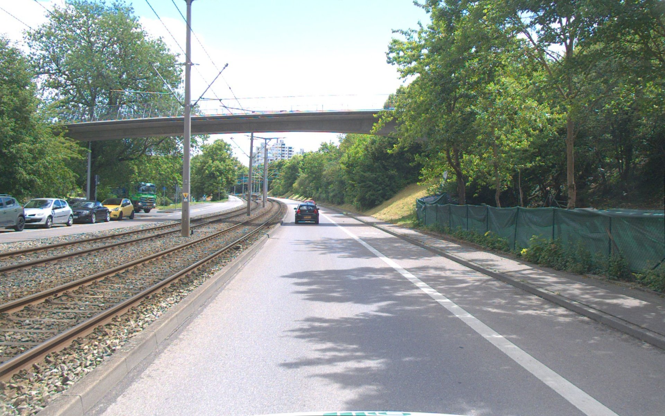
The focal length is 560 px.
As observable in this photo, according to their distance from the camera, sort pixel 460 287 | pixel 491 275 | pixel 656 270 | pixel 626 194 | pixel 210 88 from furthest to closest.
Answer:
pixel 626 194, pixel 210 88, pixel 491 275, pixel 460 287, pixel 656 270

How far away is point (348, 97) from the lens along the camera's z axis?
40477 millimetres

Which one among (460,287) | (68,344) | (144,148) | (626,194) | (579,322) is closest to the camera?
(68,344)

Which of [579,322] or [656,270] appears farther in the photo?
[656,270]

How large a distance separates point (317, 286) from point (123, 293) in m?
3.62

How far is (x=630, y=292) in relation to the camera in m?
9.57

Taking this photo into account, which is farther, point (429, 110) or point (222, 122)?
point (222, 122)

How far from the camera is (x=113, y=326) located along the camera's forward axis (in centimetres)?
738

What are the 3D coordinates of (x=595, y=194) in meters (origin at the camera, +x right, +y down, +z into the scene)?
(14.19, -0.52, 30.85)

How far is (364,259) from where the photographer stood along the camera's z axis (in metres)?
16.3

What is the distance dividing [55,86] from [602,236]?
46.5 meters

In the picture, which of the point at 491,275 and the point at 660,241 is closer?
the point at 660,241

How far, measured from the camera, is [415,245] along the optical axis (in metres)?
22.1

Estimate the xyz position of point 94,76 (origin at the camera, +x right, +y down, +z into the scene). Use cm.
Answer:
(-1930, -965, 4427)

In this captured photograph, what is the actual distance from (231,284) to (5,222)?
17.7 metres

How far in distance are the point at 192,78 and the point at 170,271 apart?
13133 millimetres

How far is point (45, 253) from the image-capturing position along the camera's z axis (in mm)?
16525

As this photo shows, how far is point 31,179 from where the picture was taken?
32580 millimetres

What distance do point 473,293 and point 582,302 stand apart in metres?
1.96

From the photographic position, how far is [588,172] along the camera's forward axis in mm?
34518

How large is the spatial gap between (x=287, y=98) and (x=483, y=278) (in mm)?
30349

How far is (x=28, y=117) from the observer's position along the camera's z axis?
32.0 meters

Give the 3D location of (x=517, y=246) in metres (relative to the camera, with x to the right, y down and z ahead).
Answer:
(5.14, 1.14, 16.03)
